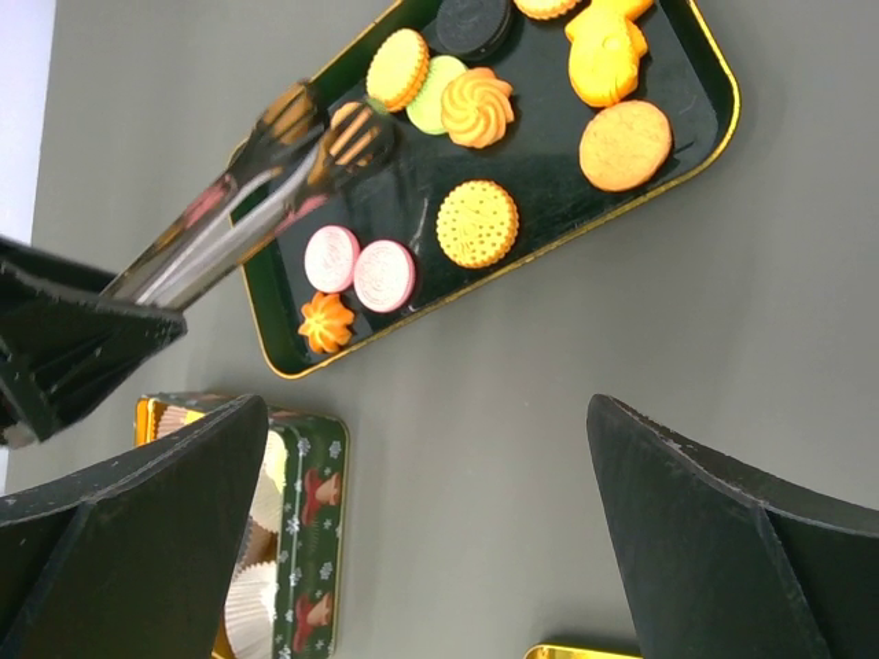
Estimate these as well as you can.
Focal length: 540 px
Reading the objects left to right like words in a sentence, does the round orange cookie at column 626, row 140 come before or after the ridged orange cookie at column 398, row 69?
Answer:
After
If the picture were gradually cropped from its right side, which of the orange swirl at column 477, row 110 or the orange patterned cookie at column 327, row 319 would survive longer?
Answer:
The orange patterned cookie
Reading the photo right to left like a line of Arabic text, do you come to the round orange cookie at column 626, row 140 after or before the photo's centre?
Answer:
Before
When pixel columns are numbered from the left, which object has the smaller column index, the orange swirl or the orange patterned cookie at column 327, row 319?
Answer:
The orange patterned cookie
